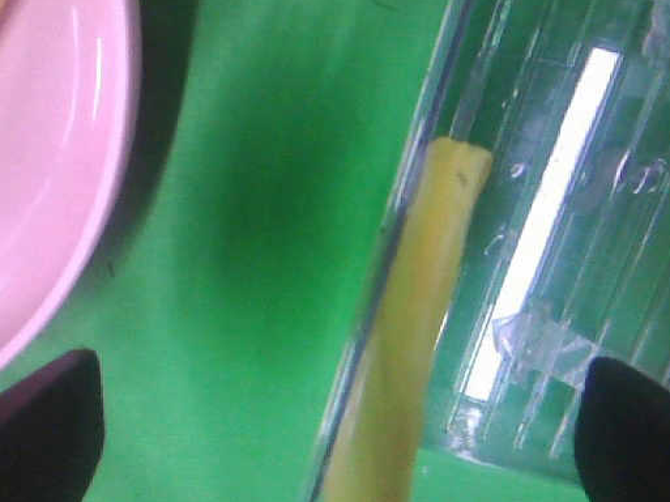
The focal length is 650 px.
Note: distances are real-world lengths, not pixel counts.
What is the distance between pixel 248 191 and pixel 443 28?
0.065 meters

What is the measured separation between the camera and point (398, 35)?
16.0 centimetres

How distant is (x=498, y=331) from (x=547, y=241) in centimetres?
2.9

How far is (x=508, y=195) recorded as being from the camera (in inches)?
6.83

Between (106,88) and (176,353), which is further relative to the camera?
(176,353)

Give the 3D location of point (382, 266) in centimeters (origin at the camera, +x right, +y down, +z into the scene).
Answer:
(1.3, 0.4, 17.9)

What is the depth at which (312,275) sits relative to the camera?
18.1 cm

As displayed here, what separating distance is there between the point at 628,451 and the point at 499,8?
0.347 ft

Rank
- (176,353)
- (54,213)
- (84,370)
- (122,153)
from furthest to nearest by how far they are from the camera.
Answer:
(176,353) > (54,213) > (122,153) > (84,370)

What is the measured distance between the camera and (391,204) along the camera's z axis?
17.3cm

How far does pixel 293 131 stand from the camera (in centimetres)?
16.9

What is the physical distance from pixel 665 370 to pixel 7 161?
188 millimetres

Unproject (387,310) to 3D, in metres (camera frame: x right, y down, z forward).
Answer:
(0.009, 0.010, 0.109)

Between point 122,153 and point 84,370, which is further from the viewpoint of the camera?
point 122,153

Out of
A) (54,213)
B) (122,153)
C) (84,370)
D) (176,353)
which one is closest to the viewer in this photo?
(84,370)

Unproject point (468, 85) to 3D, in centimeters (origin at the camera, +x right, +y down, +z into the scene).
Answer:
(3.4, -4.2, 16.4)

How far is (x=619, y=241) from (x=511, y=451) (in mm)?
69

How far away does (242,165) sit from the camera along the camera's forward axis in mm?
172

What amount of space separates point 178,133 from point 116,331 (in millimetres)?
60

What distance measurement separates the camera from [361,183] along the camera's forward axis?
0.172 meters

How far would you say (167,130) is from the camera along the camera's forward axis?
17.0 cm

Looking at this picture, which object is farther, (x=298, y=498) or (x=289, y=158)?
(x=298, y=498)

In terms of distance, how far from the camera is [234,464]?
202 millimetres
